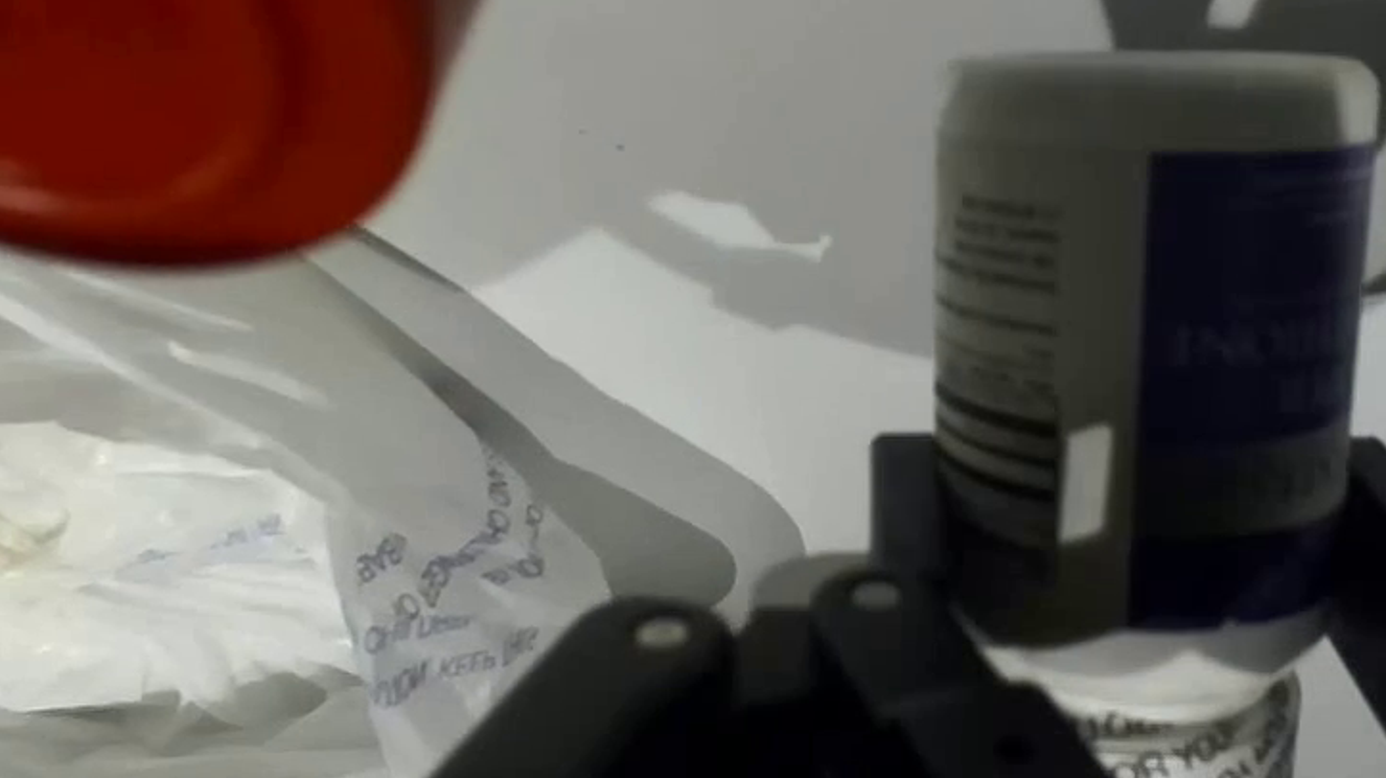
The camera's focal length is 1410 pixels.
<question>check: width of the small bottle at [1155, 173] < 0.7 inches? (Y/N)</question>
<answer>N</answer>
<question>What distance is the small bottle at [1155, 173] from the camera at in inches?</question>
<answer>around 5 inches</answer>
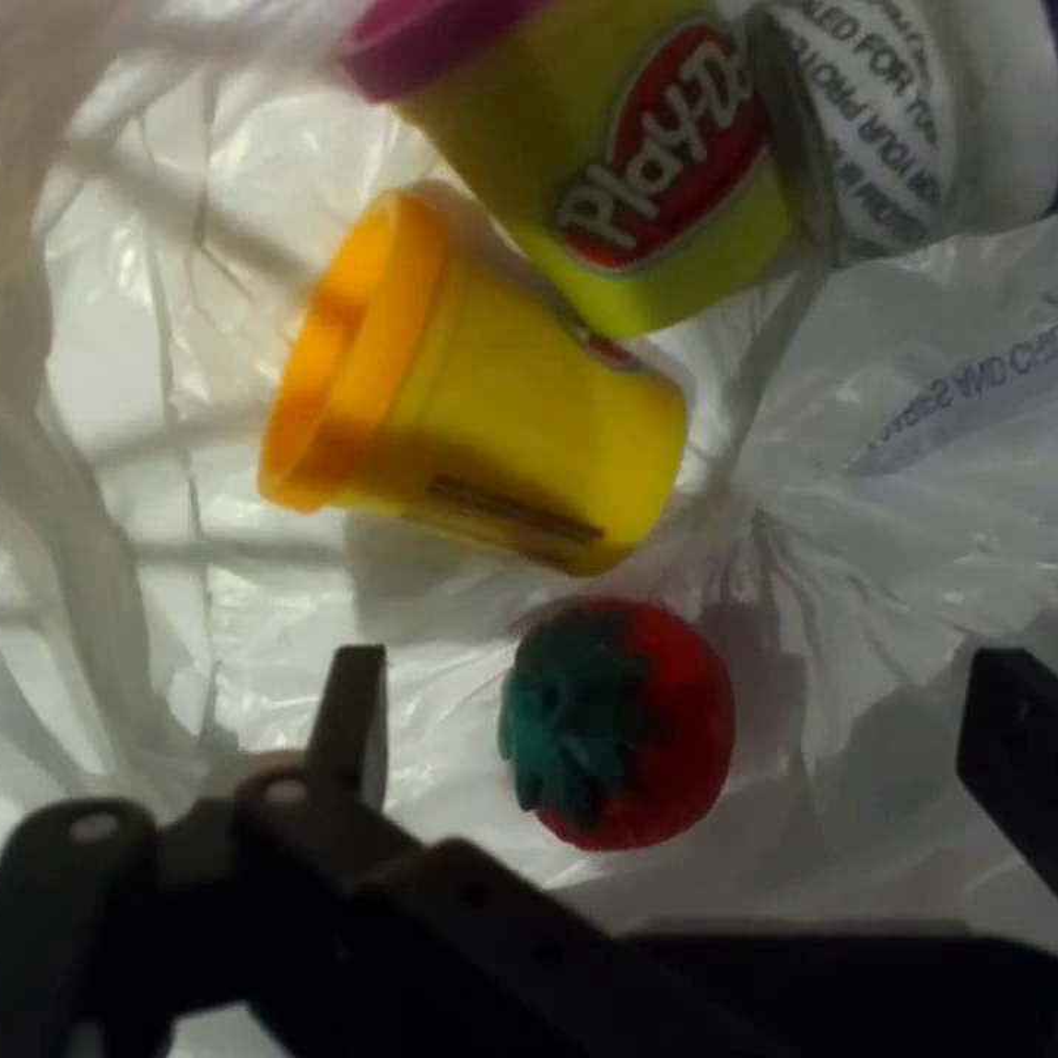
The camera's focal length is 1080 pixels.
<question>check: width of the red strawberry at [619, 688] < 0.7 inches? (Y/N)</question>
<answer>N</answer>
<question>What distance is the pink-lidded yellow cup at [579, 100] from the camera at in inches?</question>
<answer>around 5 inches</answer>
